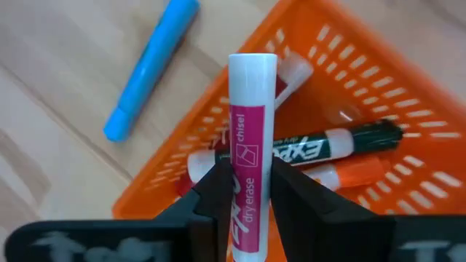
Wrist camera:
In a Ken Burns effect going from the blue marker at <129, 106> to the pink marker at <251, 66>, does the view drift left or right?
right
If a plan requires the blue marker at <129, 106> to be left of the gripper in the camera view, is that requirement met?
yes
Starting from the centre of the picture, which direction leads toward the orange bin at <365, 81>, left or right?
right
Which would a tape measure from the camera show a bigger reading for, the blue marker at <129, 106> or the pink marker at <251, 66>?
the blue marker
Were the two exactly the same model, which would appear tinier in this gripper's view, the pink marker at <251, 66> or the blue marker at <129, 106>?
the blue marker
